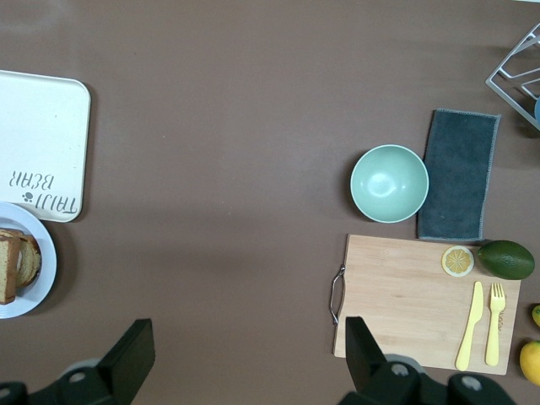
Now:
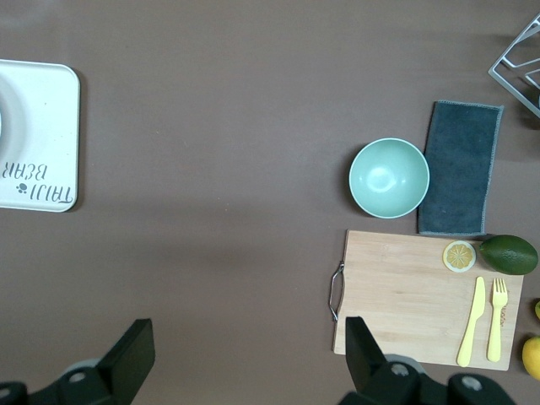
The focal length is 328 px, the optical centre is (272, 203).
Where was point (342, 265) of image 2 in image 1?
[342, 269]
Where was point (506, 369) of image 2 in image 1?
[504, 373]
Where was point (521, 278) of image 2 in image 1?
[519, 282]
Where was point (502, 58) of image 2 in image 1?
[499, 69]
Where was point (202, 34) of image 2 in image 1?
[209, 42]
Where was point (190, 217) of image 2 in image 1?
[194, 219]
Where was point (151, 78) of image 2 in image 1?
[158, 83]
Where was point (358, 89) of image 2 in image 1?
[359, 96]
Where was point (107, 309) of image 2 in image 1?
[110, 310]
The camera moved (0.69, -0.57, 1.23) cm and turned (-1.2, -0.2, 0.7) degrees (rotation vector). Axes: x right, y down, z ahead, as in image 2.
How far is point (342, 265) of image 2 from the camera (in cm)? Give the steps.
Match in image 1: (342, 269)
Lens distortion: small
Corrected for the turn = (342, 269) rotated by (1.2, 0.2, -0.7) degrees = (344, 261)
Shift in y = 261 - 265 = -4 px, too small to triangulate
Depth by eye ≈ 59.5 cm
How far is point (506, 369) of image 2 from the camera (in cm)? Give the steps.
Match in image 1: (504, 373)
Lens distortion: small
Corrected for the turn = (504, 373) rotated by (1.2, 0.2, -0.7) degrees = (505, 362)
Shift in y = 362 - 369 = -7 px, too small to triangulate
Depth by eye ≈ 60.5 cm
